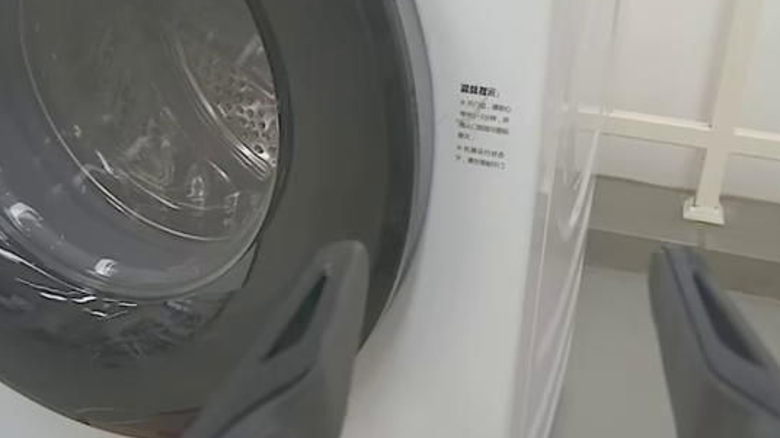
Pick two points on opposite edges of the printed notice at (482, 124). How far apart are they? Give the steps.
True size ≈ 4.7 cm
Edges: (478, 167), (487, 86)
Size in pixels = √((487 − 478)² + (167 − 86)²) = 81 px
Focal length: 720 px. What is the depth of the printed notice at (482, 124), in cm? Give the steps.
Depth = focal length × true size / size in pixels = 720 × 4.7 / 81 = 41.8 cm
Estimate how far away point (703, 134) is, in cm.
121.1
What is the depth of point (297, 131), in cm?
40.6
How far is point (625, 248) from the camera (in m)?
1.199
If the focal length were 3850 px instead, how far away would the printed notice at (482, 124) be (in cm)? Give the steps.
Depth = focal length × true size / size in pixels = 3850 × 4.7 / 81 = 223.4 cm
